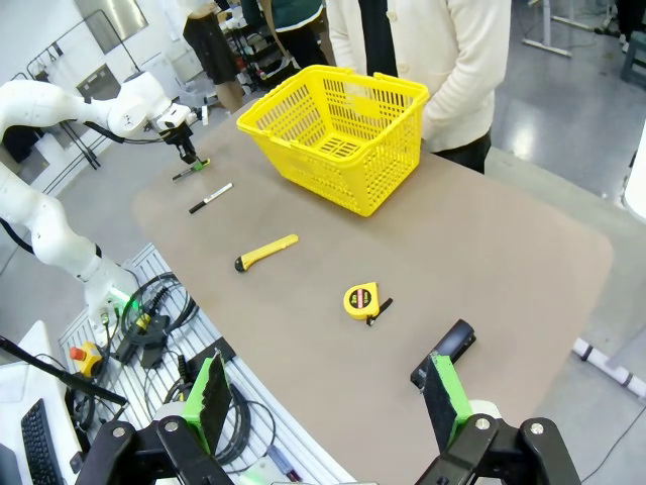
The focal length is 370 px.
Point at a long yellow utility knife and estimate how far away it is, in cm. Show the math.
Position in the image: (243, 263)
Opposite edges: (235, 267), (295, 234)
Size in pixels = √((295 − 235)² + (267 − 234)²) = 68 px
Physical size ≈ 14.3 cm
Depth = focal length × physical size / size in pixels = 370 × 14.3 / 68 = 77.8 cm
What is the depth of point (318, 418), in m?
0.532
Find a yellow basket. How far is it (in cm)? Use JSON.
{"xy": [339, 131], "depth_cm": 91.0}
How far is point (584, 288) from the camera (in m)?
0.508
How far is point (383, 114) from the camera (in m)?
0.758
